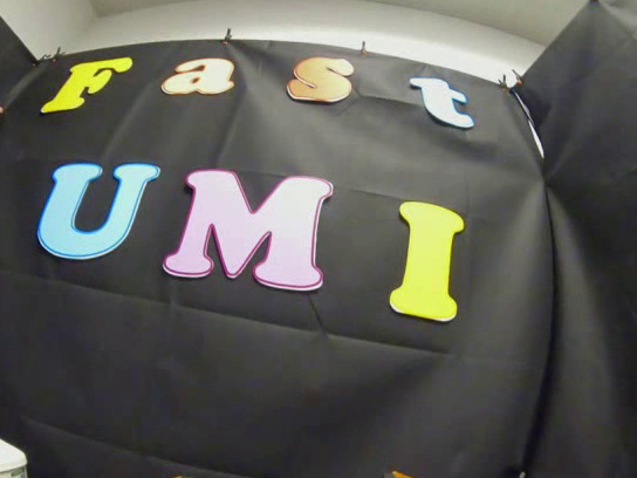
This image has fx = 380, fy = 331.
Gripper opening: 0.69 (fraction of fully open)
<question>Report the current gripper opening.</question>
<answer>The gripper opening is 0.69 of fully open.</answer>
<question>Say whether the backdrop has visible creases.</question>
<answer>Yes, the backdrop has visible creases.</answer>
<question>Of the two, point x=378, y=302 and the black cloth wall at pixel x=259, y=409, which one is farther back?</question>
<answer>point x=378, y=302</answer>
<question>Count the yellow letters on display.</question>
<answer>There are two yellow letters.</answer>
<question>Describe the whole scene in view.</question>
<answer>A black sheet of material hangs as a backdrop, with colorful cutout letters on it spelling "Fast UMI" in two rows. Small clips are visible along its top edge, with a pale surface above. Parts of a few other objects peek in along the bottom edge of the photo.</answer>
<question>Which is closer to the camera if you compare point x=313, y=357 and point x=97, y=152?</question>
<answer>point x=313, y=357</answer>
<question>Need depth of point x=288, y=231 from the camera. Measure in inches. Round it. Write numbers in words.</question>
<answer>thirty-four inches</answer>
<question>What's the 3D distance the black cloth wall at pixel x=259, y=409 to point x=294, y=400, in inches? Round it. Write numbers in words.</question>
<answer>three inches</answer>
